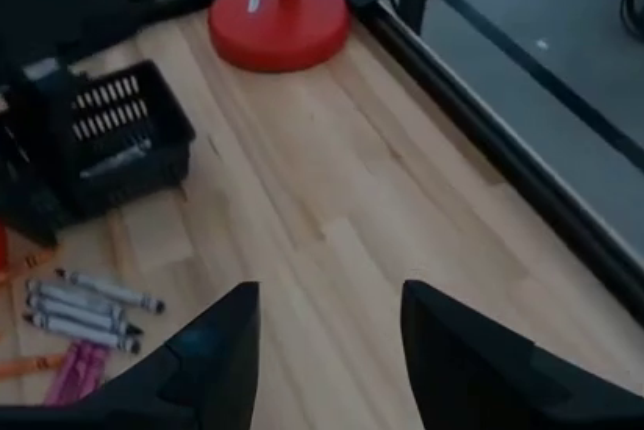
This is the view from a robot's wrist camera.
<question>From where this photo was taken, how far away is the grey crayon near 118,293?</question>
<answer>14.3 in</answer>
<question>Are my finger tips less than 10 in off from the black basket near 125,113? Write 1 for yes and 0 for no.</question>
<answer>0</answer>
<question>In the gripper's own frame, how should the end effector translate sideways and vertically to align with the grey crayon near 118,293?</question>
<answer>5.2 in left / 4.9 in down</answer>
